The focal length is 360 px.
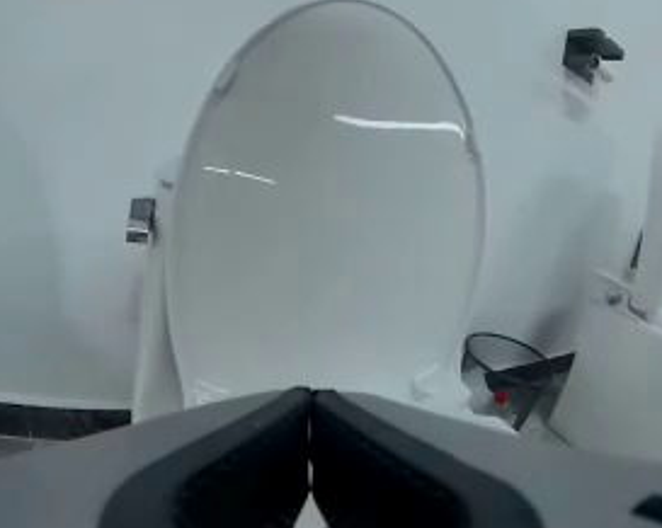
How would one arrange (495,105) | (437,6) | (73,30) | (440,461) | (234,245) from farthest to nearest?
(495,105)
(437,6)
(73,30)
(234,245)
(440,461)

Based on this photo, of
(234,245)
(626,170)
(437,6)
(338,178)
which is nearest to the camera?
(234,245)

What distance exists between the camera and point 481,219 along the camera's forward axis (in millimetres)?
429

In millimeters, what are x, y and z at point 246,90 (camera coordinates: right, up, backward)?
(-73, 151, -291)

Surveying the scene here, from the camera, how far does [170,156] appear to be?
525 millimetres

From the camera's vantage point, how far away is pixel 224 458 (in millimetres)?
68

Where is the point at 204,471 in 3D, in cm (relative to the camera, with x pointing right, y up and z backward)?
(-2.3, -3.9, -6.3)

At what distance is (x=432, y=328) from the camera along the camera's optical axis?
43.3 centimetres

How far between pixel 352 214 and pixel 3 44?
22.23 inches

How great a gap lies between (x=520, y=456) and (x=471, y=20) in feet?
2.738

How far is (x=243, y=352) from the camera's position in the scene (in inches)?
13.51

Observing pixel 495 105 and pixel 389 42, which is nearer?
pixel 389 42

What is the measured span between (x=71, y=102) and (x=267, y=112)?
0.367 m

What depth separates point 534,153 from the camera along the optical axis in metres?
0.860

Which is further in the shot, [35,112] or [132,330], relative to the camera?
[132,330]

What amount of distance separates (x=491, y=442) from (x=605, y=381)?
3.758ft

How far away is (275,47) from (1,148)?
467 millimetres

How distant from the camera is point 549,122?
846 mm

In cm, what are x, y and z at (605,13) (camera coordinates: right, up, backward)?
(84.0, 71.4, -80.6)

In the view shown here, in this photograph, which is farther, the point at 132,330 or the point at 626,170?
the point at 626,170

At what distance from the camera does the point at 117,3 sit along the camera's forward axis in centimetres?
40.3

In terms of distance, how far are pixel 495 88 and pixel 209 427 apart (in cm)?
88.0

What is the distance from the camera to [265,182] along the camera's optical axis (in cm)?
31.8
